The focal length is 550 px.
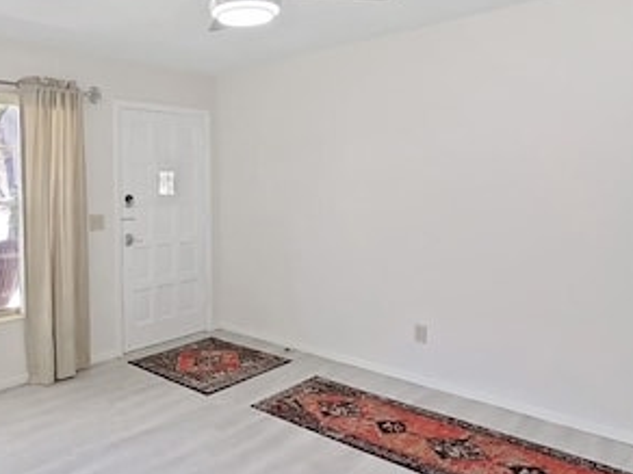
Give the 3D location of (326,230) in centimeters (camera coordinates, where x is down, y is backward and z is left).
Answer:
(-7, -448, -2)

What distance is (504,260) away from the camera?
12.2 ft

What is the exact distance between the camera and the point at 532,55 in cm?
348

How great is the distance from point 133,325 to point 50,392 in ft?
3.27

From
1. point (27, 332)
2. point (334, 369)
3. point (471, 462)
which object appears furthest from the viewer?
point (334, 369)

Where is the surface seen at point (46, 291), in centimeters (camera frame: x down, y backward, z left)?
(38, -366, 191)

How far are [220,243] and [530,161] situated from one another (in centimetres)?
275

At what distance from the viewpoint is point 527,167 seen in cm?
358

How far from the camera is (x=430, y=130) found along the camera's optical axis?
391 cm

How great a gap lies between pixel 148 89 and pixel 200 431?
8.95ft

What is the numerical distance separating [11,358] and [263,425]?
1814 millimetres

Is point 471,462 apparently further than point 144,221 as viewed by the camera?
No

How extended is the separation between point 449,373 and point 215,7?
2.90 meters

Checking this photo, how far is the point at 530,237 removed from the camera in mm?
3619

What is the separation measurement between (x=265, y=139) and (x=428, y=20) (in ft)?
5.51

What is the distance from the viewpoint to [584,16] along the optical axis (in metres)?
3.30

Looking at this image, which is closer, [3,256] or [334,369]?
[3,256]

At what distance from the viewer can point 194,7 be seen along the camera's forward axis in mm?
2937

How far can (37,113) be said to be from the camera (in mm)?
3514

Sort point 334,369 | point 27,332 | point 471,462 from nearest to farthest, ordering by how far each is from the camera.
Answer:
1. point 471,462
2. point 27,332
3. point 334,369

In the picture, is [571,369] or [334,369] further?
[334,369]

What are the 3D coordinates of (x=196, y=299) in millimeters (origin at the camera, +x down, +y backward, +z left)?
(564, -5071, 1157)

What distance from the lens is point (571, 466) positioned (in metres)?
3.14
